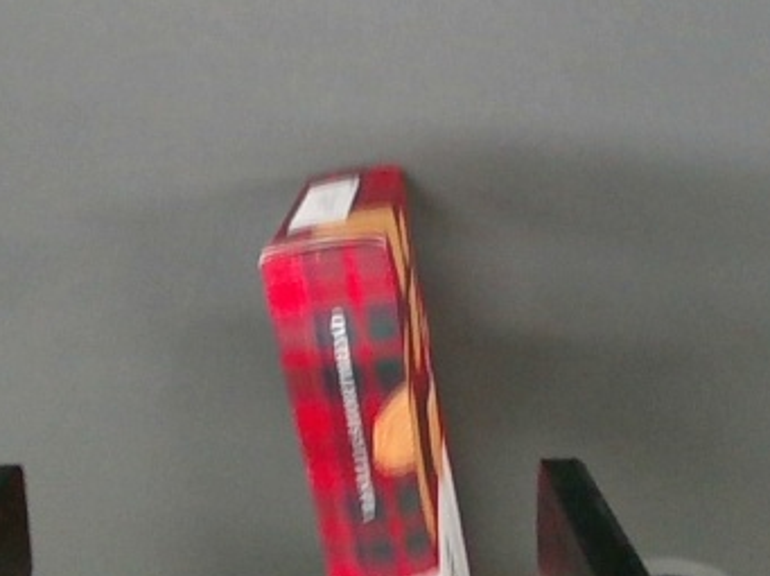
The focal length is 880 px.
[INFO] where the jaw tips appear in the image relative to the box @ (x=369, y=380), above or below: below
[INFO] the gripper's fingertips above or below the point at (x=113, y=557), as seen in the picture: above
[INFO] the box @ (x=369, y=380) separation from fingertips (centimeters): 11.6
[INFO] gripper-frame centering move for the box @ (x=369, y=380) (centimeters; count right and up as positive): (2.2, -2.8)
